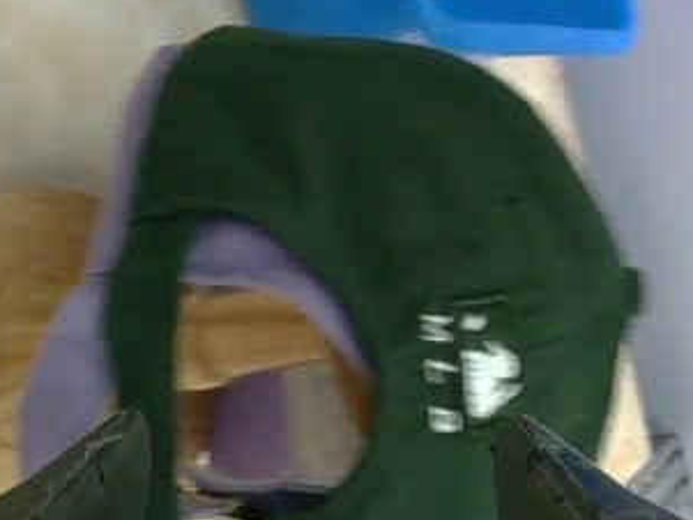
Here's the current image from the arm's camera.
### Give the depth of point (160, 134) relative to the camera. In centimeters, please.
21.0 centimeters

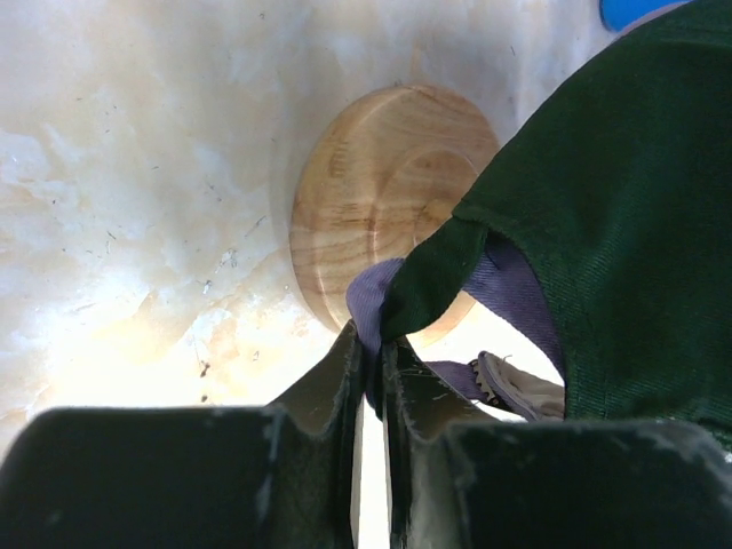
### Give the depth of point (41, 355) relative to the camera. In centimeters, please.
16.9 centimeters

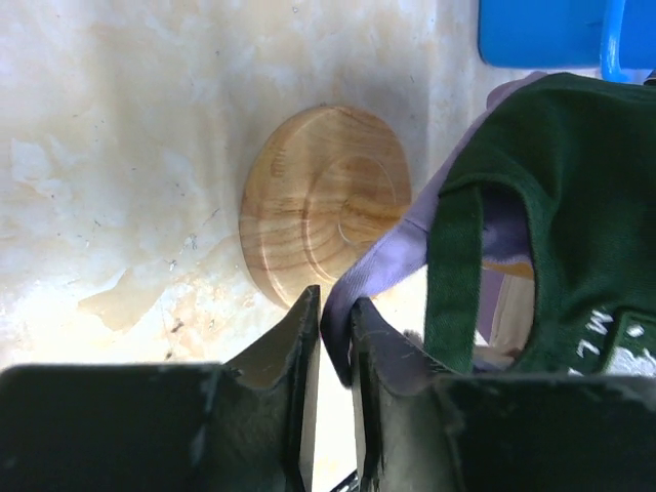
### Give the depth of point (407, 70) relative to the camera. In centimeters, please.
33.1 centimeters

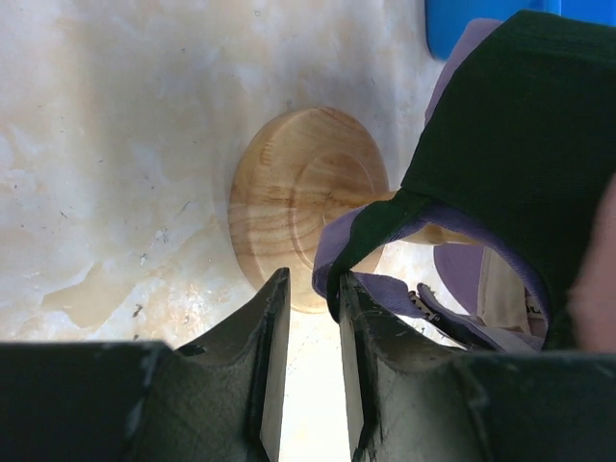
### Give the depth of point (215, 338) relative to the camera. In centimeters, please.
8.3 centimeters

